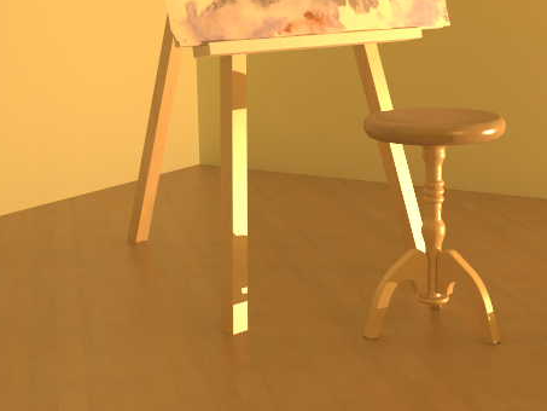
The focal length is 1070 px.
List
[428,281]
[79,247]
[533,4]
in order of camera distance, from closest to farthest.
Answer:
[428,281]
[79,247]
[533,4]

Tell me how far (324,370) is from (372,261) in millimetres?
956

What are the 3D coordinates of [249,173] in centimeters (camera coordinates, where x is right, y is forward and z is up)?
(-11, 494, 15)

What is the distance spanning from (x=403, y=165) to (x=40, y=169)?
68.8 inches

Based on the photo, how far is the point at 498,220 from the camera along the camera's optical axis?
12.9 feet

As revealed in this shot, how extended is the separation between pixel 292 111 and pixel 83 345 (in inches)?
93.0

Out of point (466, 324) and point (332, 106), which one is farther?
point (332, 106)

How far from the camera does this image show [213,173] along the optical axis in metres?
4.96

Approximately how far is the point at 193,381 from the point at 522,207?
207cm

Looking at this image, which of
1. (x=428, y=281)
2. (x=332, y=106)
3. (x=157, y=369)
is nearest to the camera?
(x=157, y=369)

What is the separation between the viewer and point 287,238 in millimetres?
3723

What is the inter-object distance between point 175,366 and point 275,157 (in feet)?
8.23

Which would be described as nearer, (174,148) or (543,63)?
(543,63)

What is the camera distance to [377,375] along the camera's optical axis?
2459 millimetres

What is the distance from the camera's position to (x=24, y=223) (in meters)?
4.04

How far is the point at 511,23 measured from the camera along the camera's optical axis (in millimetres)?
4215

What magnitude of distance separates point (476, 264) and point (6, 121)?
6.28ft

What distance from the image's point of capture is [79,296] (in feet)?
10.2

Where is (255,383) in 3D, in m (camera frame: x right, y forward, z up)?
(-0.04, 2.42, -0.40)

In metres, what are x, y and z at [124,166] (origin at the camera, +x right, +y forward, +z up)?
(-0.66, 4.76, 0.18)

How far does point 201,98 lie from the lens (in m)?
5.13

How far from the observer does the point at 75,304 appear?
120 inches
